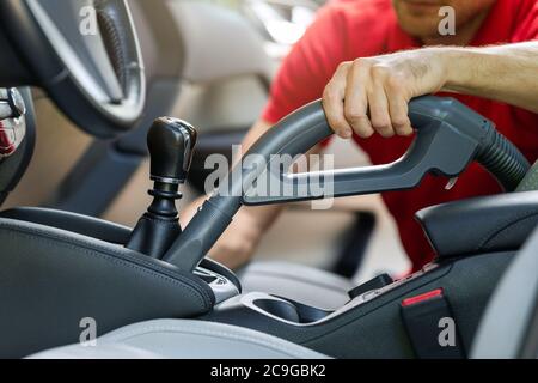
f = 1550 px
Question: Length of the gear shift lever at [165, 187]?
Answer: around 0.17 meters

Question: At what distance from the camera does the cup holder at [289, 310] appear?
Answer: around 1.97 meters

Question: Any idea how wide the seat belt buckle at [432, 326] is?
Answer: around 0.06 meters

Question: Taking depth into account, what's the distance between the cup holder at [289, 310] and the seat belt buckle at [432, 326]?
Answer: around 0.24 meters

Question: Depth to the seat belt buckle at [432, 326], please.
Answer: around 1.79 meters

